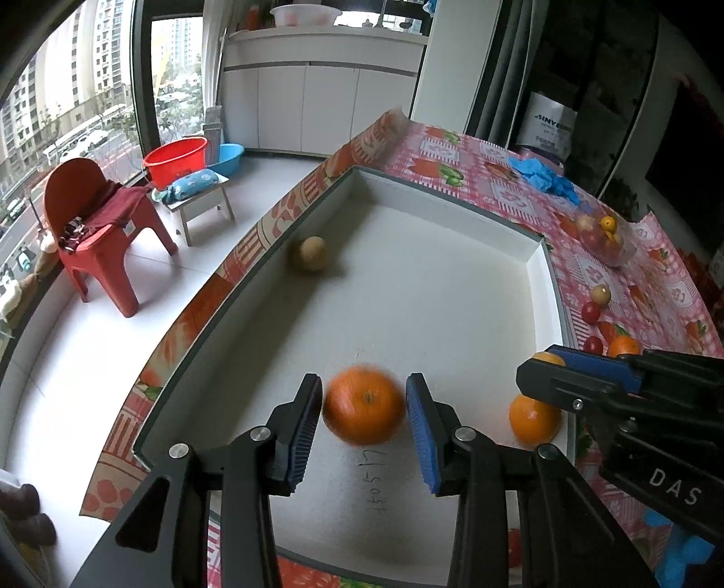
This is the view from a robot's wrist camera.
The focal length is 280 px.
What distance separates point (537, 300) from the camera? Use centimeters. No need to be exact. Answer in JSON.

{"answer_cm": 22}

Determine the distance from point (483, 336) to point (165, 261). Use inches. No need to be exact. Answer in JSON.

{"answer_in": 46}

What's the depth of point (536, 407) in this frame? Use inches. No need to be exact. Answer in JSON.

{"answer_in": 5}

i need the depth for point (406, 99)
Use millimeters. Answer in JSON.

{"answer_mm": 1098}

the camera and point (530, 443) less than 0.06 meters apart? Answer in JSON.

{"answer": false}

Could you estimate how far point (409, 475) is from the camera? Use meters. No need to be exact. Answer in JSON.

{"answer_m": 0.13}

